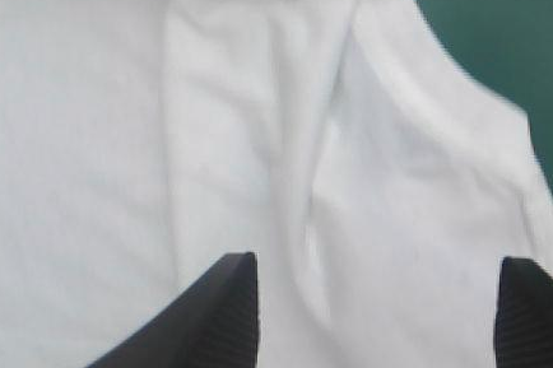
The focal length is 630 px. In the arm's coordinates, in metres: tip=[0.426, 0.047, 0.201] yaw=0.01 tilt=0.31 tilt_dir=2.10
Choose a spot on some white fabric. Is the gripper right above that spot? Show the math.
White fabric: at (209, 74)
Spot straight below the gripper: (422, 190)
Gap right in the picture: about -0.082 m
Gap up in the picture: about 0.042 m
Picture right, in the arm's axes = (cos(yaw), sin(yaw)) = (cos(0.01), sin(0.01)) = (1.000, 0.010)
Picture up, in the arm's axes = (-sin(yaw), cos(yaw)) = (-0.010, 1.000)
Move = gap right * picture right + gap up * picture up = -0.082 * (1.000, 0.010) + 0.042 * (-0.010, 1.000) = (-0.082, 0.041) m
Target = tip + move = (0.426, 0.047) + (-0.082, 0.041) = (0.344, 0.088) m
Distance to move = sqrt((-0.082)^2 + 0.041^2) = 0.092 m
Lined up (within 0.02 m)? 0.092 >= 0.02, so no
